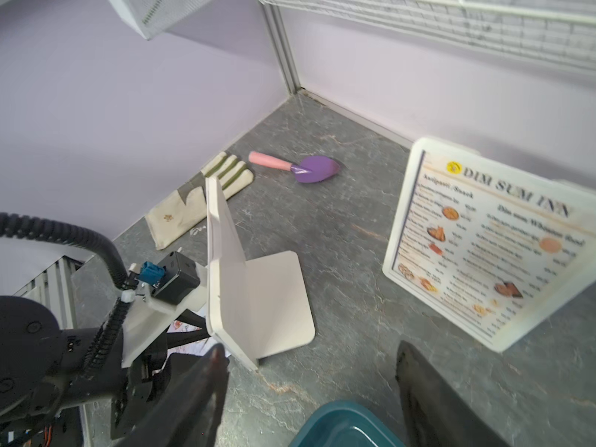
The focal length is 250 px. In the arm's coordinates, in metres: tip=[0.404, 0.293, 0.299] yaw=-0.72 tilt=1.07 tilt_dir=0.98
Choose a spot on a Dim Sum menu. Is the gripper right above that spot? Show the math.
Dim Sum menu: at (490, 239)
Spot straight below the gripper: (364, 387)
Gap right in the picture: about 0.143 m
Gap up in the picture: about 0.108 m
Picture right, in the arm's axes = (cos(yaw), sin(yaw)) = (cos(-0.72), sin(-0.72)) = (0.752, -0.659)
Picture up, in the arm's axes = (-sin(yaw), cos(yaw)) = (0.659, 0.752)
Move = gap right * picture right + gap up * picture up = 0.143 * (0.752, -0.659) + 0.108 * (0.659, 0.752) = (0.179, -0.013) m
New position = tip + move = (0.404, 0.293) + (0.179, -0.013) = (0.583, 0.280) m
Distance to move = sqrt(0.179^2 + (-0.013)^2) = 0.179 m
Lined up (within 0.02 m)? 0.179 >= 0.02, so no
